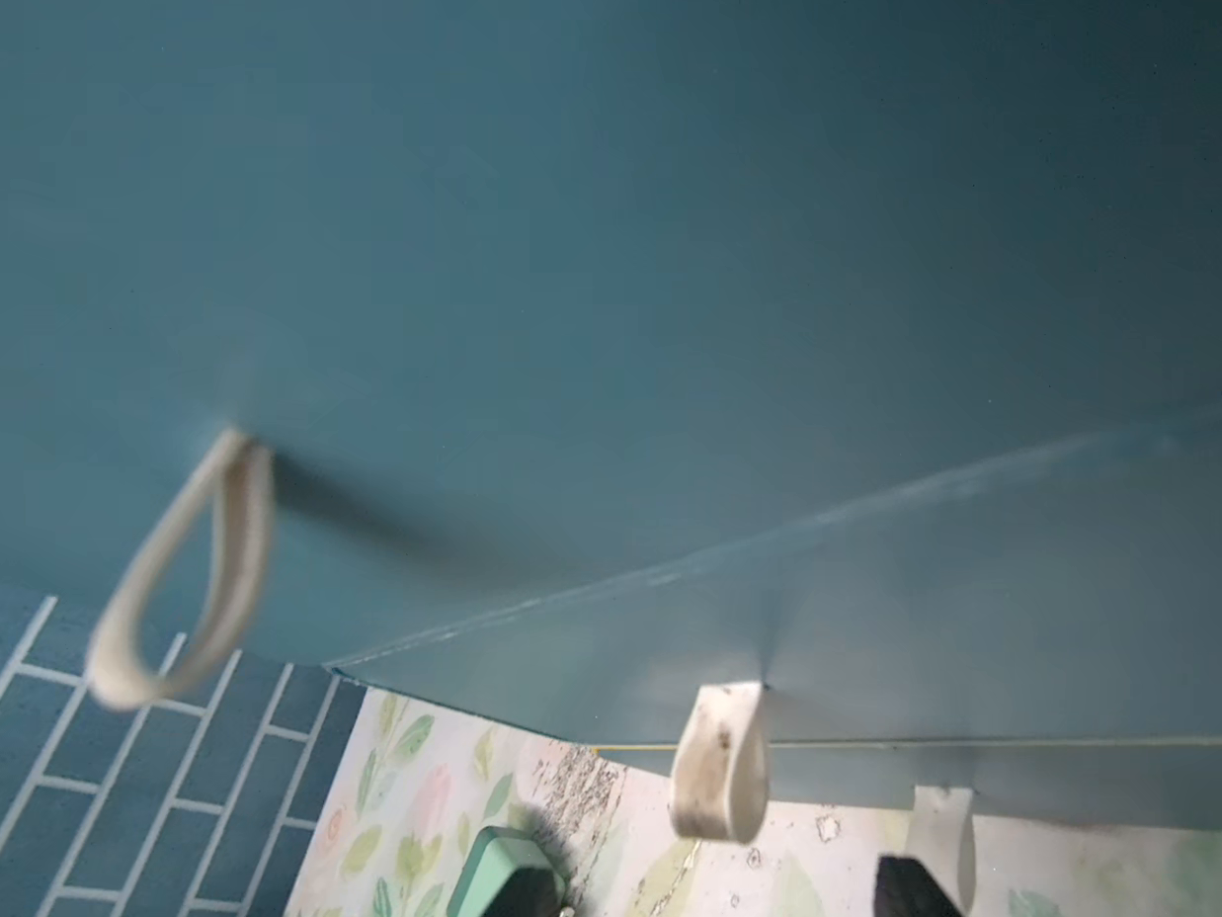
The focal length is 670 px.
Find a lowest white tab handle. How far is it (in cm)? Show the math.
Position in the image: (717, 785)
Endpoints: (674, 762), (768, 762)
Size in the image = 768 - 674 = 94 px
Actual size ≈ 1.5 cm
Depth = focal length × actual size / size in the image = 670 × 1.5 / 94 = 10.7 cm
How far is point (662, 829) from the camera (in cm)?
26.2
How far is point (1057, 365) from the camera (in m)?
0.04
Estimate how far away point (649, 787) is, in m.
0.28
